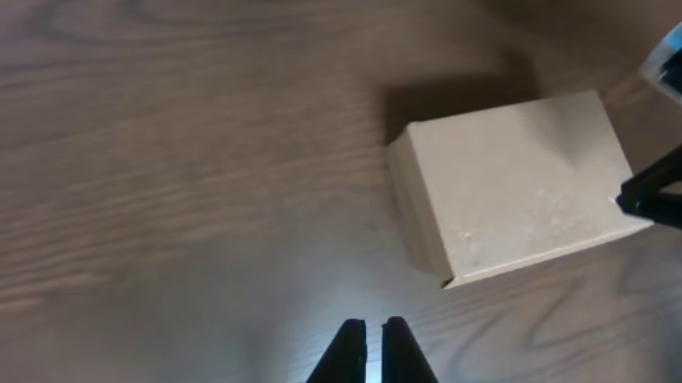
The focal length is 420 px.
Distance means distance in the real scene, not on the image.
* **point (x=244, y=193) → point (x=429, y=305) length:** 22.9 cm
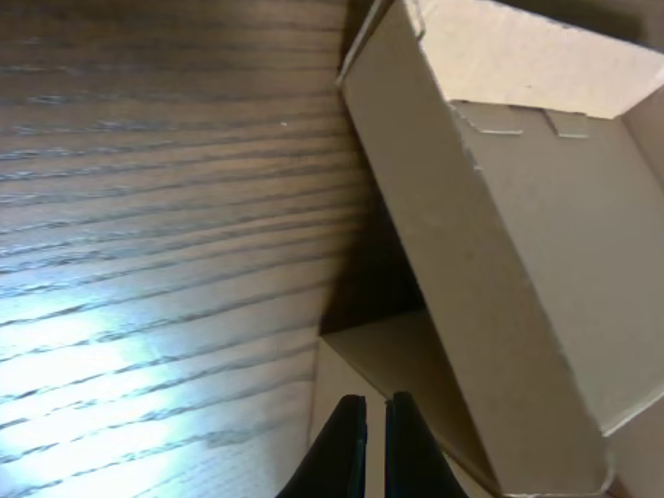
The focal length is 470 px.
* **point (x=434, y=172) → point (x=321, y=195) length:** 5.5 cm
